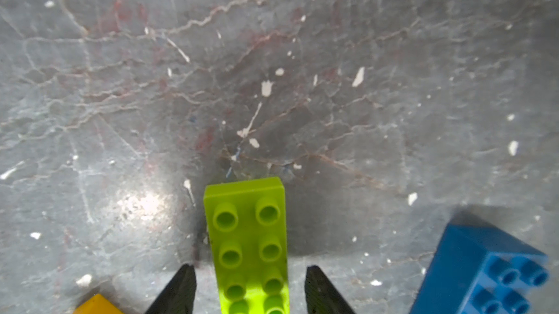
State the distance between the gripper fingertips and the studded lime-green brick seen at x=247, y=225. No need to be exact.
approx 3 cm
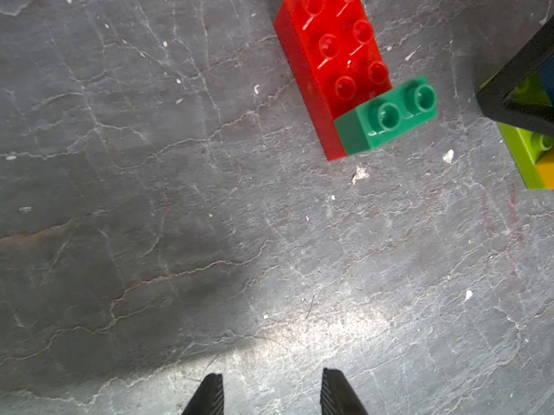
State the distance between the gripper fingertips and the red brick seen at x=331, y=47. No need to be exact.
approx 12 cm
